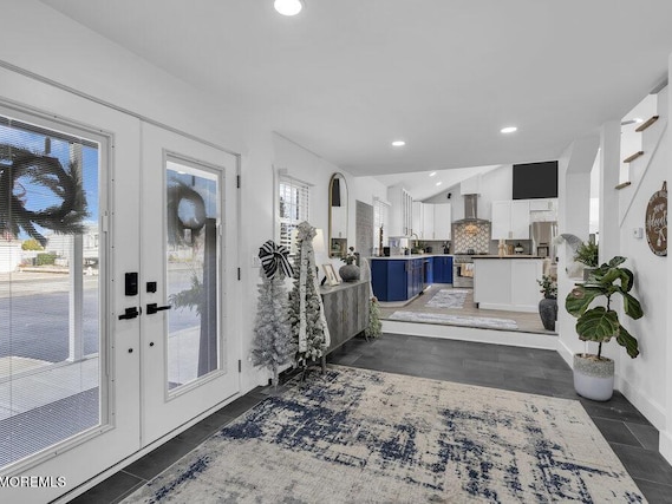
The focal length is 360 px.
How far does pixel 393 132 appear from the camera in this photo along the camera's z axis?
3.79m

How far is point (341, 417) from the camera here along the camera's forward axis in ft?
9.14

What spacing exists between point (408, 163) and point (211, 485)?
4.44 metres

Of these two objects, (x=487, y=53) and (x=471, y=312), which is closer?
(x=487, y=53)

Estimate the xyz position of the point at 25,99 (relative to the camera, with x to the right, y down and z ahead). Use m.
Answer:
(-1.49, -0.73, 1.69)

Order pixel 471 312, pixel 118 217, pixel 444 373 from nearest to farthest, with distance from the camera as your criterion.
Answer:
pixel 118 217 < pixel 444 373 < pixel 471 312

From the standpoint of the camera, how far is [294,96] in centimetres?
287

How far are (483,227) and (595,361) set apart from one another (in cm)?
792

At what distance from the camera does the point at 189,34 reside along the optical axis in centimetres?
204

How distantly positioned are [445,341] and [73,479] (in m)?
4.43

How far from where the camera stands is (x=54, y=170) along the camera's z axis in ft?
6.03

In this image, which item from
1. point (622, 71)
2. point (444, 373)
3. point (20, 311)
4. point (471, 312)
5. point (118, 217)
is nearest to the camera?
point (20, 311)

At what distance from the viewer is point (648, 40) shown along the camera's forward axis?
217 centimetres

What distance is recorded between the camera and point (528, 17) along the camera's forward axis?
1932 millimetres

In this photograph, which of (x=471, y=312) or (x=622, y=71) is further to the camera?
(x=471, y=312)

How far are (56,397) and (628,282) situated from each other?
4060 millimetres

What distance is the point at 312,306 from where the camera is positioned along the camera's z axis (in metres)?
3.52

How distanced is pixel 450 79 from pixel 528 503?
267 centimetres

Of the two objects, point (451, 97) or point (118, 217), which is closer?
point (118, 217)

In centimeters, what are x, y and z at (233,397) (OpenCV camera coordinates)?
(-89, 126, 310)

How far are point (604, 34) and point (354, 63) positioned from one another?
1434mm

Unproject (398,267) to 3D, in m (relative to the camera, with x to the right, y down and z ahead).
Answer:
(1.32, 0.32, 7.65)

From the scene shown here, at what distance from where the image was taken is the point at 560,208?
179 inches
